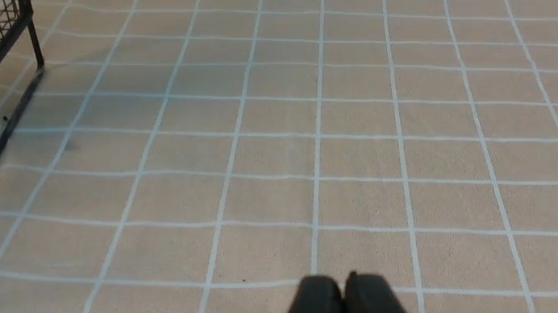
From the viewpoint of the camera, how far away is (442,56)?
1.660ft

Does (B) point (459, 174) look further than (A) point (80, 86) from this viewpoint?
No

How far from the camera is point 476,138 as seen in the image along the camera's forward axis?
42.7 centimetres

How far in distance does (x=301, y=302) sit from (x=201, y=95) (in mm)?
374

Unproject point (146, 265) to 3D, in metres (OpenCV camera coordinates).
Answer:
(-0.062, 0.051, 0.349)

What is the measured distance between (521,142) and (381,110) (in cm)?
8.6

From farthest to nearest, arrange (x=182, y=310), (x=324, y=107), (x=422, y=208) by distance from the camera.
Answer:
(x=324, y=107) > (x=422, y=208) > (x=182, y=310)

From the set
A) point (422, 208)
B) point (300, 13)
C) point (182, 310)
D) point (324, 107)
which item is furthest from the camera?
point (300, 13)

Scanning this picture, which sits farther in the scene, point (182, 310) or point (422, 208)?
point (422, 208)

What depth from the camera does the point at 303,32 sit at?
1.763 feet

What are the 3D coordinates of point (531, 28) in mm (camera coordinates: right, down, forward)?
(190, -96, 539)

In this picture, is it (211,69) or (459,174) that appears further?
(211,69)

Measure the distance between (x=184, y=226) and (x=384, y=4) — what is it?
0.288 meters

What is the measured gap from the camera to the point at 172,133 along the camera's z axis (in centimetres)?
43.6

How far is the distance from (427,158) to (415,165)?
0.41 inches

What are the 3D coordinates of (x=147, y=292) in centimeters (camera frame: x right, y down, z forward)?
(-5.9, 6.1, 33.5)

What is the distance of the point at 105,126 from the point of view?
44.4 cm

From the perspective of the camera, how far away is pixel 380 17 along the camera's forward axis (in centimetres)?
55.6

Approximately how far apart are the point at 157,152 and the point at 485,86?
216mm

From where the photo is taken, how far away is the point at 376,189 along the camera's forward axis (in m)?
0.391

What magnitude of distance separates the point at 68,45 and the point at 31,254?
0.213 meters

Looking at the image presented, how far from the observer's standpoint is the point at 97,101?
46.6 centimetres

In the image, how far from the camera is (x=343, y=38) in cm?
53.0
